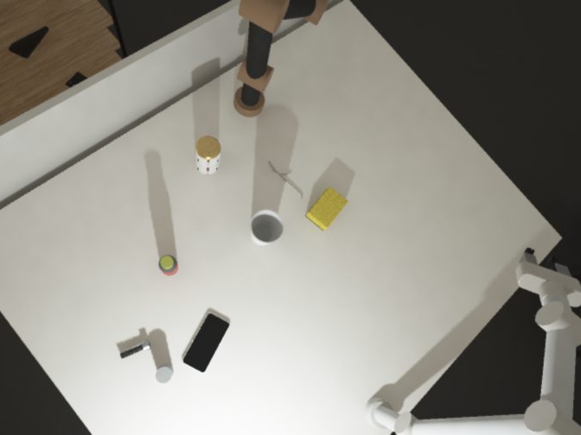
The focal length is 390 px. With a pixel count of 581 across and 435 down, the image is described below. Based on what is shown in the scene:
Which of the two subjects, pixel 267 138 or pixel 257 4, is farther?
pixel 267 138

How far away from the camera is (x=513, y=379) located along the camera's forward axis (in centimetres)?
202.2

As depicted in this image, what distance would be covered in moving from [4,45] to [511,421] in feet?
5.621

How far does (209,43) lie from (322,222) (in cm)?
58.4

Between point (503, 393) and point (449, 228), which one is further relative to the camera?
point (503, 393)

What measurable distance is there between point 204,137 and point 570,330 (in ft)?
2.863

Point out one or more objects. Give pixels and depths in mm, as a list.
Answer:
- bolt [136, 349]: 948 mm
- cylinder [164, 374]: 918 mm
- cup [266, 227]: 1117 mm
- can [207, 154]: 1006 mm

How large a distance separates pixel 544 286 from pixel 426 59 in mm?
1971

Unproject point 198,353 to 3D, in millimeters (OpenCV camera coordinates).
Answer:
(-237, 346, 990)

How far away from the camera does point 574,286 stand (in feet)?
2.664

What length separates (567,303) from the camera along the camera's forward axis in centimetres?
74.6

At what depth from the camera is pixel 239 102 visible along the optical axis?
116.0 cm

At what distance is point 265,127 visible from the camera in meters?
1.198

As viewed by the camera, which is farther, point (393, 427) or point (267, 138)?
point (267, 138)

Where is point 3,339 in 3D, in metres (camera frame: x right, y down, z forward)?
(-1.175, 0.500, 1.556)

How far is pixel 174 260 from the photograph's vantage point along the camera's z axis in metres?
0.961

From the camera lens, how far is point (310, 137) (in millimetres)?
1224

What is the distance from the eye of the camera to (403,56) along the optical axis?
2.377 meters
